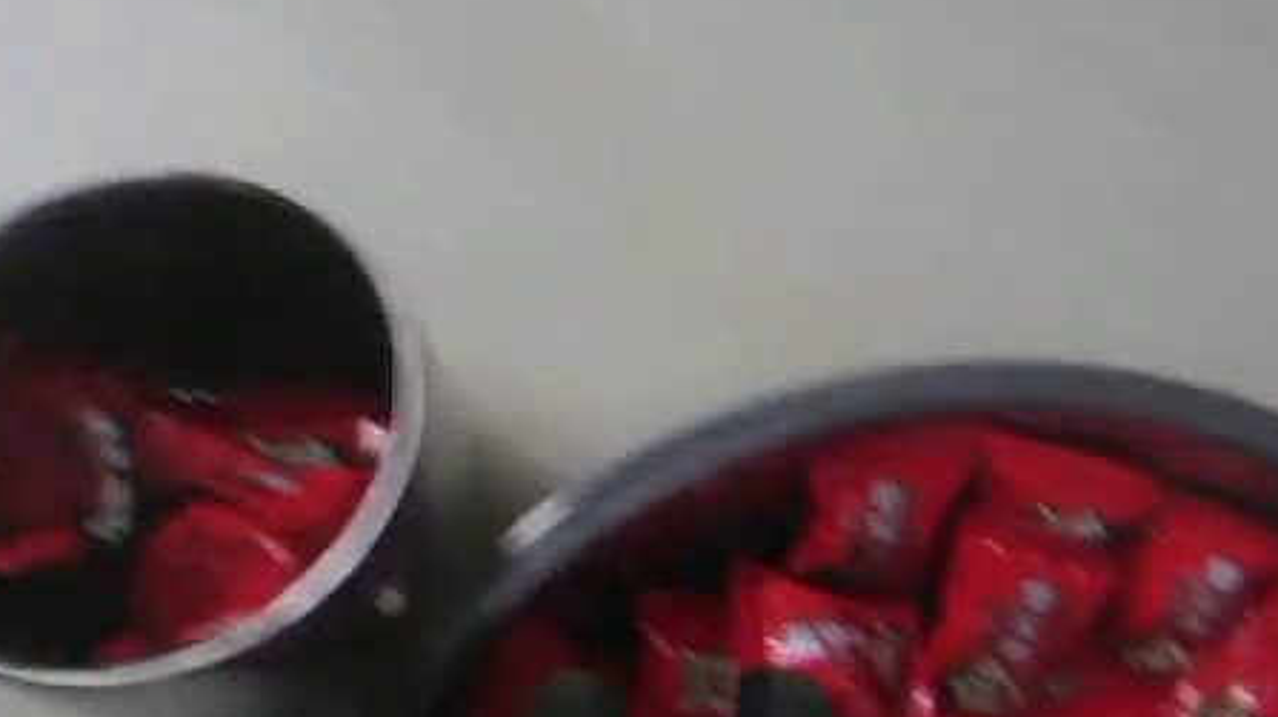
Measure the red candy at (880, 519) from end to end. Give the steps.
Actual size ≈ 2.6 cm
Endpoints: (869, 585), (896, 433)
Size in the image = √((896 − 869)² + (585 − 433)²) = 154 px
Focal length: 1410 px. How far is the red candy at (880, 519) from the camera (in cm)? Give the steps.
Distance = focal length × actual size ÷ size in the image = 1410 × 2.6 ÷ 154 = 23.8 cm
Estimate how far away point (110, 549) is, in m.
0.19
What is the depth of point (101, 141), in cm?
25.8
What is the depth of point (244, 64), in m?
0.27
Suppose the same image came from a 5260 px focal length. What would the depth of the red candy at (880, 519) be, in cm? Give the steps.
Distance = focal length × actual size ÷ size in the image = 5260 × 2.6 ÷ 154 = 88.8 cm
